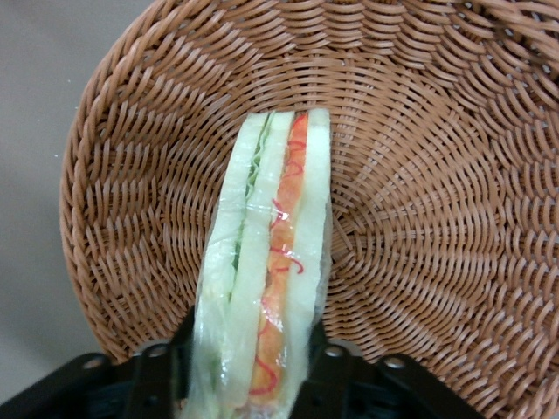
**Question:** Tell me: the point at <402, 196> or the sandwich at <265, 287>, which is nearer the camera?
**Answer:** The sandwich at <265, 287>

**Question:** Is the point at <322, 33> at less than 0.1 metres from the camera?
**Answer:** Nope

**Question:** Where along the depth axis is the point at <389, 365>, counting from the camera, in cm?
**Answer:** 10.6 centimetres

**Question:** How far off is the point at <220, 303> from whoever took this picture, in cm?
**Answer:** 12.9 centimetres

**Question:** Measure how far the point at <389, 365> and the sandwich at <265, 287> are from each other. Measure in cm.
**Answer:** 5.0 centimetres

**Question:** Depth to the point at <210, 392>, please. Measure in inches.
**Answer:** 4.8 inches

